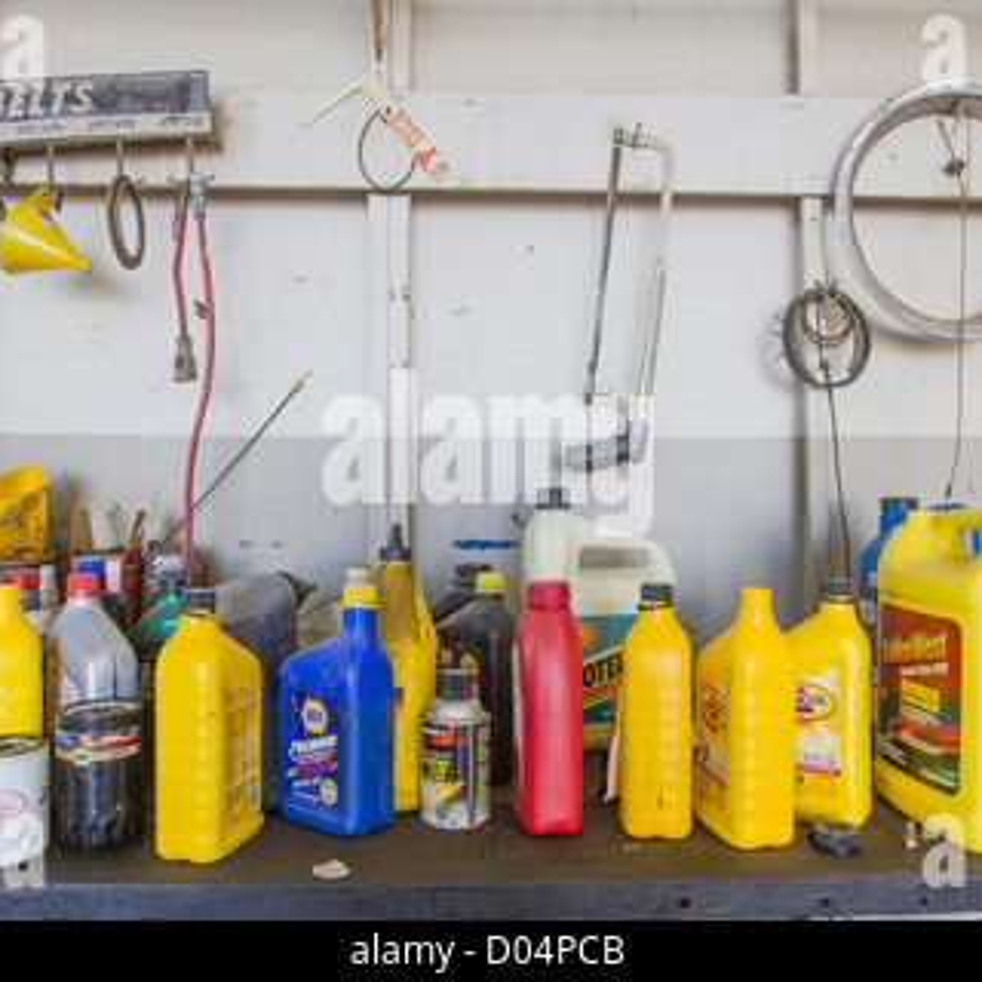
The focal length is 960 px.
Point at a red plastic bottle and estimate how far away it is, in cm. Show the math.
Location: (547, 713)
Endpoints: (547, 581), (547, 833)
Size in pixels = 833 - 581 = 252 px
Real size ≈ 22.6 cm
Depth = focal length * real size / size in pixels = 960 * 22.6 / 252 = 86.1 cm
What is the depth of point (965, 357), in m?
1.307
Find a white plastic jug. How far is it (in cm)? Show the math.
Location: (593, 593)
Endpoints: (556, 489), (606, 744)
Size in pixels = sqrt((606 - 556)^2 + (744 - 489)^2) = 260 px
Real size ≈ 30.1 cm
Depth = focal length * real size / size in pixels = 960 * 30.1 / 260 = 111.1 cm
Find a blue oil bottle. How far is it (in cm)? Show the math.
Location: (339, 725)
Endpoints: (332, 833), (351, 584)
Size in pixels = sqrt((351 - 332)^2 + (833 - 584)^2) = 250 px
Real size ≈ 22.6 cm
Depth = focal length * real size / size in pixels = 960 * 22.6 / 250 = 86.8 cm
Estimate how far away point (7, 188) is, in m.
1.222
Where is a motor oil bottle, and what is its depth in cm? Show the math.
Location: (968, 679)
Endpoints: (962, 510), (974, 851)
Size in pixels = sqrt((974 - 962)^2 + (851 - 510)^2) = 341 px
Real size ≈ 29.8 cm
Depth = focal length * real size / size in pixels = 960 * 29.8 / 341 = 83.9 cm
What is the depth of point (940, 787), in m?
0.858
